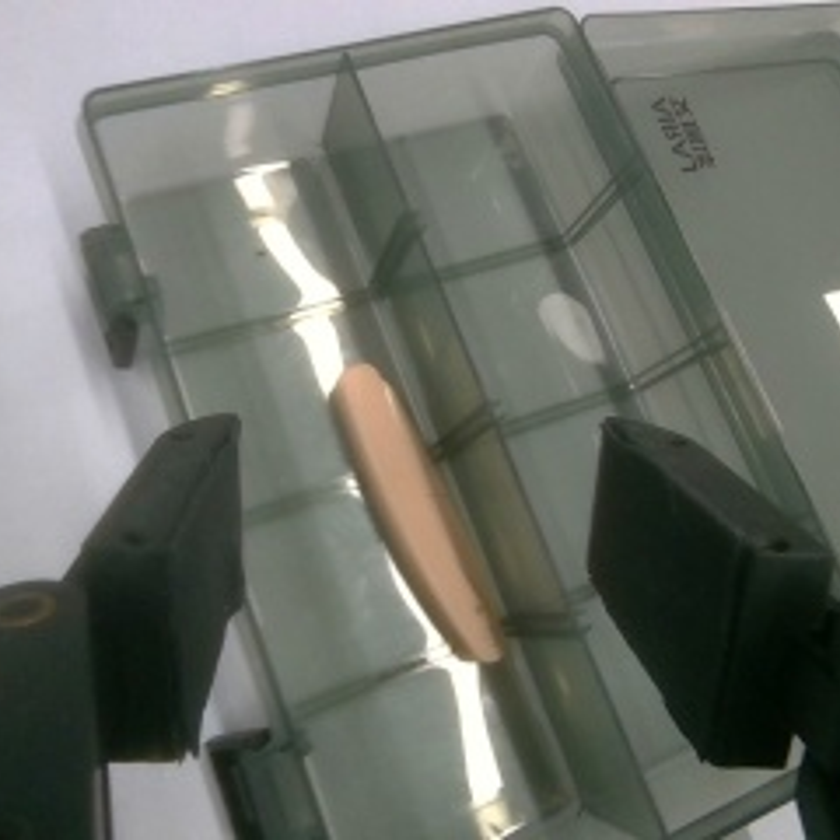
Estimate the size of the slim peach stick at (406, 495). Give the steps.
Real size ≈ 8.0 cm
Edges: (346, 366), (486, 664)
Size in the image = √((486 − 346)² + (664 − 366)²) = 329 px
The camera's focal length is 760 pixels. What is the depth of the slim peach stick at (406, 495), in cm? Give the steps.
Depth = focal length × real size / size in the image = 760 × 8.0 / 329 = 18.5 cm
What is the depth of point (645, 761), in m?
0.158
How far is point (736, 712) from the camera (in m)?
0.068
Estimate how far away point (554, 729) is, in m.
0.183
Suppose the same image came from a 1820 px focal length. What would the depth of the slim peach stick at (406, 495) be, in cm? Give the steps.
Depth = focal length × real size / size in the image = 1820 × 8.0 / 329 = 44.3 cm
